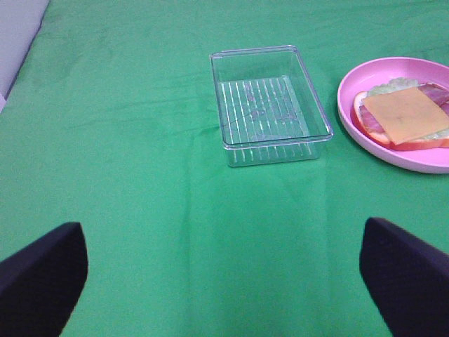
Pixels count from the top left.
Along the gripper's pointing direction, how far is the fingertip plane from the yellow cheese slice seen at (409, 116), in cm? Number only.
33.7
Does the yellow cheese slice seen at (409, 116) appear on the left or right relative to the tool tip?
right
